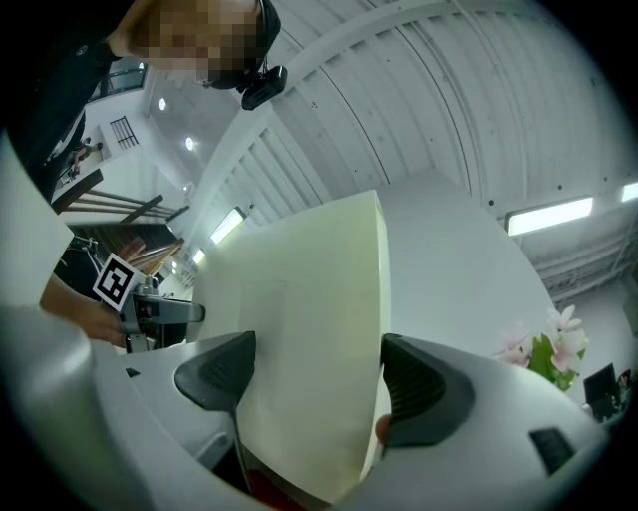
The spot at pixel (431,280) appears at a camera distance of 0.4 m.
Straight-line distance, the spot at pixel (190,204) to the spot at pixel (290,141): 3.0 m.
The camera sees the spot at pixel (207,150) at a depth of 1.8 m.
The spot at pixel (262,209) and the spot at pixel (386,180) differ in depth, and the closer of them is the spot at pixel (386,180).
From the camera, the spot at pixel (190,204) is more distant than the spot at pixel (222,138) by 1.3 m.
